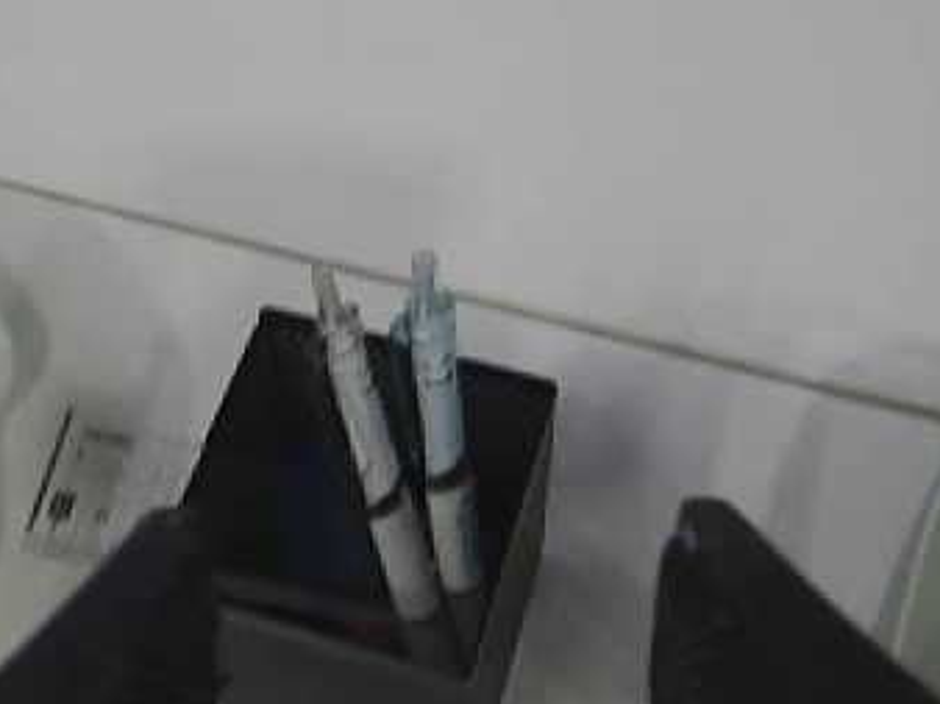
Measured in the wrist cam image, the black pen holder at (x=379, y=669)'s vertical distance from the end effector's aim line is twelve centimetres down.
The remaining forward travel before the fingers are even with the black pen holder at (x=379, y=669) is twelve centimetres.
